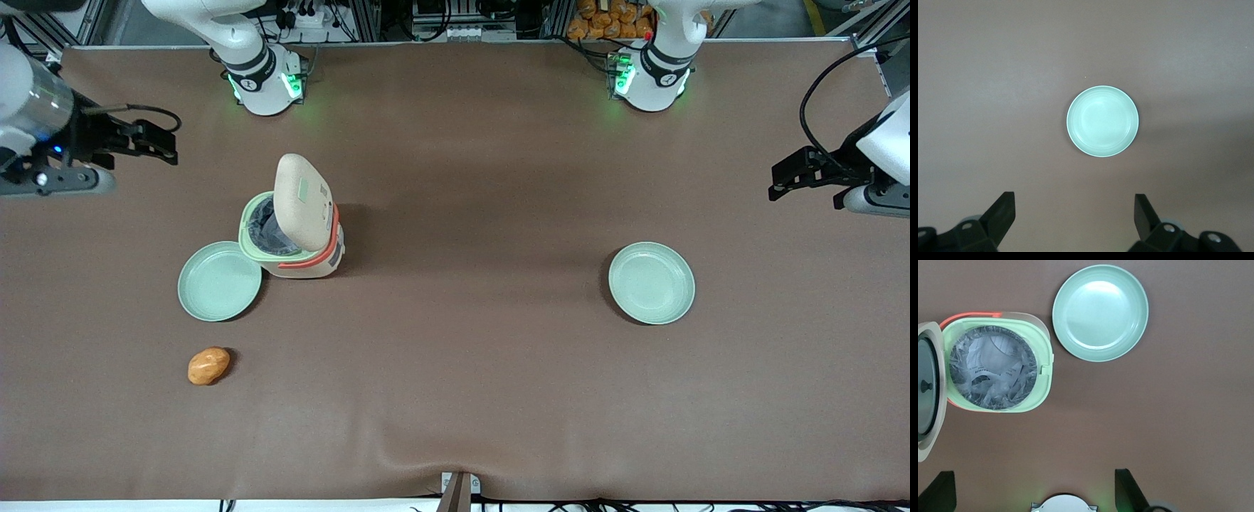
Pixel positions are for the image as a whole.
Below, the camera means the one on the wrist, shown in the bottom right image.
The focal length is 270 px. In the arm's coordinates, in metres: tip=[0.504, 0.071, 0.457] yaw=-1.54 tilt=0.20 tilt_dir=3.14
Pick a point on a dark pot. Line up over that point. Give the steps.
Dark pot: pixel (993, 368)
Spot straight below the gripper: (1050, 346)
Error right in the picture: about -0.095 m
Error up in the picture: about -0.032 m
Picture right, in the arm's axes = (cos(yaw), sin(yaw)) = (cos(-1.54), sin(-1.54)) = (0.031, -1.000)
Picture up, in the arm's axes = (-sin(yaw), cos(yaw)) = (1.000, 0.031)
Move = error right * picture right + error up * picture up = -0.095 * (0.031, -1.000) + (-0.032) * (1.000, 0.031) = (-0.035, 0.094) m
New position = tip + move = (0.504, 0.071) + (-0.035, 0.094) = (0.469, 0.165) m
Distance to move = sqrt((-0.035)^2 + 0.094^2) = 0.100 m
Lined up before the move (within 0.02 m)? 0.100 >= 0.02, so no
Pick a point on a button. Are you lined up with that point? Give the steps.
Button: pixel (1044, 368)
Spot straight below the gripper: (1050, 346)
Error right in the picture: about -0.009 m
Error up in the picture: about -0.034 m
Picture right, in the arm's axes = (cos(yaw), sin(yaw)) = (cos(-1.54), sin(-1.54)) = (0.031, -1.000)
Picture up, in the arm's axes = (-sin(yaw), cos(yaw)) = (1.000, 0.031)
Move = error right * picture right + error up * picture up = -0.009 * (0.031, -1.000) + (-0.034) * (1.000, 0.031) = (-0.034, 0.008) m
New position = tip + move = (0.504, 0.071) + (-0.034, 0.008) = (0.470, 0.079) m
Distance to move = sqrt((-0.034)^2 + 0.008^2) = 0.035 m
Lined up (within 0.02 m)? 0.035 >= 0.02, so no
